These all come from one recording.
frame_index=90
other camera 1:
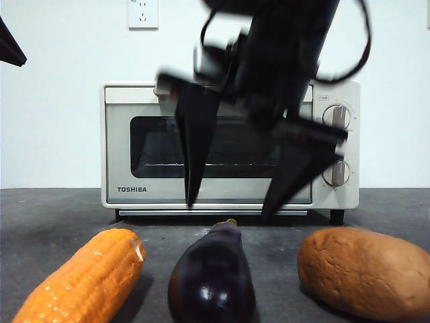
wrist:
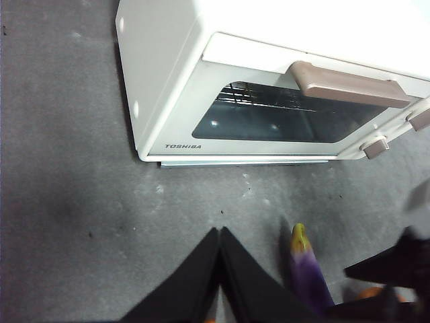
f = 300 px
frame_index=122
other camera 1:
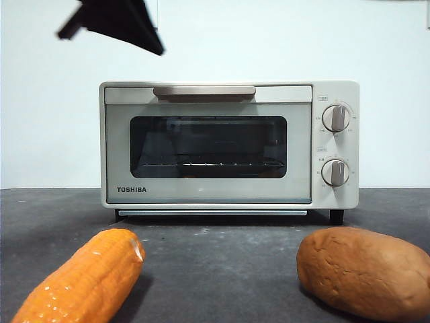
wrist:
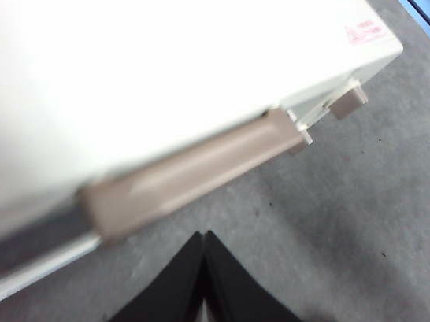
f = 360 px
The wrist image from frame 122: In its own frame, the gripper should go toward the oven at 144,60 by 3.1 centimetres to the left and 5.3 centimetres up.
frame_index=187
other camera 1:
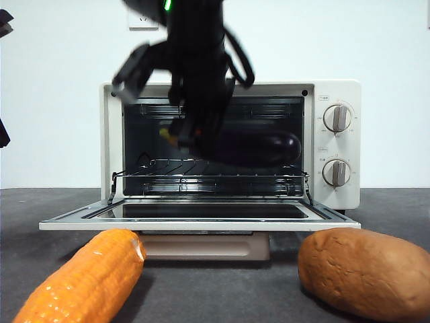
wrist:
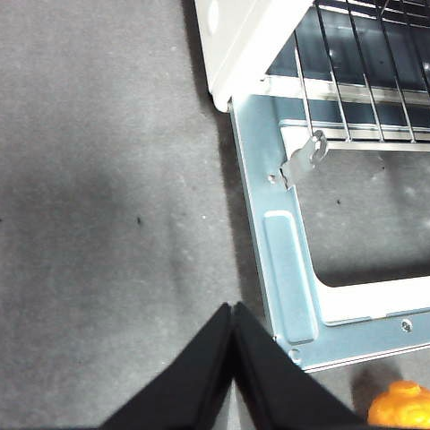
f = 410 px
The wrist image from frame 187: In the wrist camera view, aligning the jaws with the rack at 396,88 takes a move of 12.3 centimetres to the right and 5.2 centimetres up.
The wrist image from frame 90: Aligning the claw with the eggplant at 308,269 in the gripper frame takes 9.8 centimetres to the right and 16.2 centimetres down.
